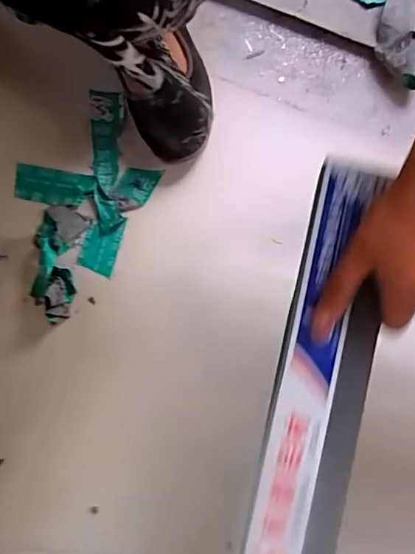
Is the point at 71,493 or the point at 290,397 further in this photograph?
the point at 71,493

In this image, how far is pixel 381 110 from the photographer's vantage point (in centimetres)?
57.0

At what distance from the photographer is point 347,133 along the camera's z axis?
1.871 feet

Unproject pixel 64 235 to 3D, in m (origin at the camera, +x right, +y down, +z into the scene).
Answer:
(-0.160, -0.047, 0.556)

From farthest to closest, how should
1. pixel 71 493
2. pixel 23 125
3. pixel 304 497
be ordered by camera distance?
pixel 23 125 → pixel 71 493 → pixel 304 497

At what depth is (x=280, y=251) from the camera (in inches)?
21.73

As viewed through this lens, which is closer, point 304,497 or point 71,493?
point 304,497

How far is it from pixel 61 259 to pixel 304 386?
317 millimetres

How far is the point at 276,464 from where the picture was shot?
358 millimetres

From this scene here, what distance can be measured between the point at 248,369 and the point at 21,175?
337 mm

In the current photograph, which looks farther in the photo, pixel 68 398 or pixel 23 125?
pixel 23 125

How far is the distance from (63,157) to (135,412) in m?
0.33

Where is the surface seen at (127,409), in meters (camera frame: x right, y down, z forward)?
(-0.085, 0.140, 0.536)

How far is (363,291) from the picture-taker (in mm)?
343

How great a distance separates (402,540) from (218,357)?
259mm

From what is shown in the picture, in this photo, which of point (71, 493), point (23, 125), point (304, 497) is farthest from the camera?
point (23, 125)

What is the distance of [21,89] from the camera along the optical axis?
0.62 meters

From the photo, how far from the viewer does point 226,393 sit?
0.53 metres

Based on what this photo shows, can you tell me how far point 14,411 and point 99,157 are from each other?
0.961ft

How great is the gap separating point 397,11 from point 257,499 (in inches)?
21.48

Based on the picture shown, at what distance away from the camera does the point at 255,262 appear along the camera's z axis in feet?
1.82

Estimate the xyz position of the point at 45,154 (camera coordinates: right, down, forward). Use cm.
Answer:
(-20.5, -15.6, 62.1)

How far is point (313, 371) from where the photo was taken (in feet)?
1.17
